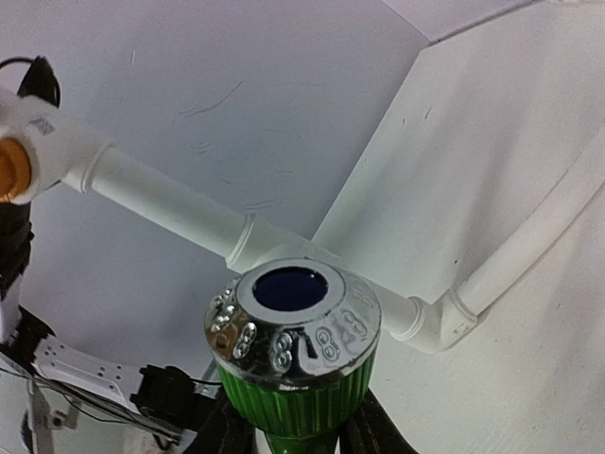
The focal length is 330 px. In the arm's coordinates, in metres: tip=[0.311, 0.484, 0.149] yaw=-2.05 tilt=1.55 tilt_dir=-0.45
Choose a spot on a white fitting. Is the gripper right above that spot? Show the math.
White fitting: at (565, 200)
Spot straight below the gripper: (508, 441)
Offset right in the picture ≈ 0.124 m
Offset up in the picture ≈ 0.095 m
Picture right, in the arm's axes = (cos(yaw), sin(yaw)) = (cos(-2.05), sin(-2.05)) = (-0.461, -0.887)
Picture up, in the arm's axes = (-sin(yaw), cos(yaw)) = (0.887, -0.461)
Move = offset right × picture right + offset up × picture up = 0.124 × (-0.461, -0.887) + 0.095 × (0.887, -0.461) = (0.027, -0.154) m
Target = tip + move = (0.311, 0.484) + (0.027, -0.154) = (0.338, 0.330) m
Distance to move = √(0.027² + (-0.154)²) = 0.156 m
Lined up (within 0.02 m)? 0.156 ≥ 0.02, so no
